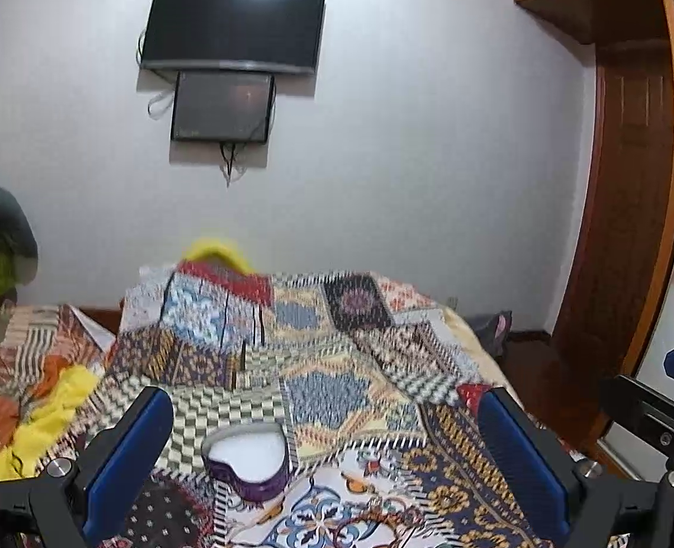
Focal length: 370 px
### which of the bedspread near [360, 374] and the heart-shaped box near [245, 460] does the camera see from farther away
It's the bedspread.

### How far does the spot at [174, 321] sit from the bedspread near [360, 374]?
About 13.9 inches apart.

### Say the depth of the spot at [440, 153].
Approximately 64.1 inches.

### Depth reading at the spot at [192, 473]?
About 13.5 inches from the camera.

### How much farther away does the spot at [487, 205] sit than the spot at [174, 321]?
About 45.4 inches further away.

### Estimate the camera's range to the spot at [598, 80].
Around 62.6 inches.

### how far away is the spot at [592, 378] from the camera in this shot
Its depth is about 64.1 inches.

